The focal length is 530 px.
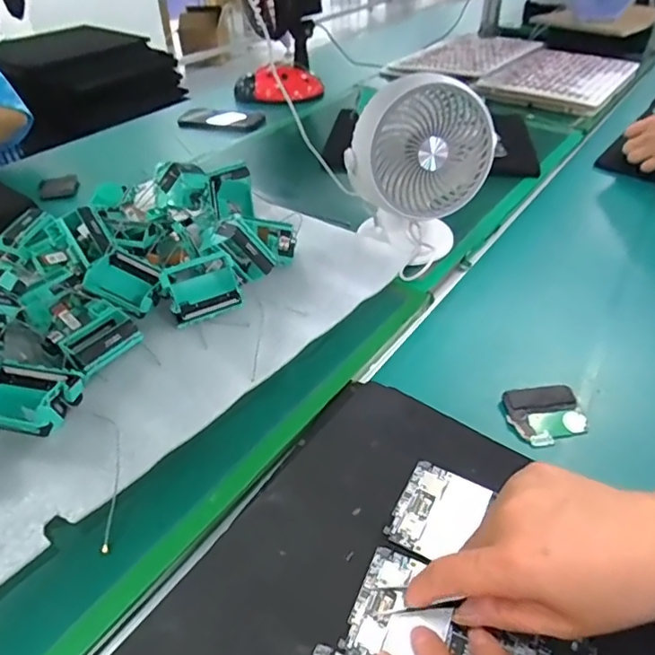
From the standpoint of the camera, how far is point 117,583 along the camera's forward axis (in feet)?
1.143

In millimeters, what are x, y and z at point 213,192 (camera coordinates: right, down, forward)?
(-138, -163, 644)

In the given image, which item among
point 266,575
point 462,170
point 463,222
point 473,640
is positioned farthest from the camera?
point 463,222

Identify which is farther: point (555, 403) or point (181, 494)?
point (555, 403)

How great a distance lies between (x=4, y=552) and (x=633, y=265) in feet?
2.875

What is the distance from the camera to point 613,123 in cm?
101.7

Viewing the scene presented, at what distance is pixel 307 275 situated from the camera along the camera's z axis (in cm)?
59.4

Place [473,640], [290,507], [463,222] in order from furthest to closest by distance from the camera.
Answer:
[463,222], [290,507], [473,640]

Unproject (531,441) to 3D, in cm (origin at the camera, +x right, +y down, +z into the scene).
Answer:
(17.1, 9.5, 44.8)

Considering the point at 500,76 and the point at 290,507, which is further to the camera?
the point at 500,76

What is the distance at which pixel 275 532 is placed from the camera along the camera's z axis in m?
0.356

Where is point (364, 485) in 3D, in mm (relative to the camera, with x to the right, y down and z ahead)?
(27, 113, 381)

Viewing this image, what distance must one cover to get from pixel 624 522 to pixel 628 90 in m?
1.224

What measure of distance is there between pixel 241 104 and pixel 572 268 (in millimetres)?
756

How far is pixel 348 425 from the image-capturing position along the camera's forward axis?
0.424 m

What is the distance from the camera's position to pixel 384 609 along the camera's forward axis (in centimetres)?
31.2

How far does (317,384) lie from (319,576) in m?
0.184

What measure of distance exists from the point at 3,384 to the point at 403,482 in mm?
336

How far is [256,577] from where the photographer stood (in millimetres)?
333

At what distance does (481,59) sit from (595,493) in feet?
4.068

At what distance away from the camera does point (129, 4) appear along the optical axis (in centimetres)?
142.7

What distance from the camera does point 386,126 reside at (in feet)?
1.723

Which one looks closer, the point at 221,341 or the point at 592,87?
the point at 221,341
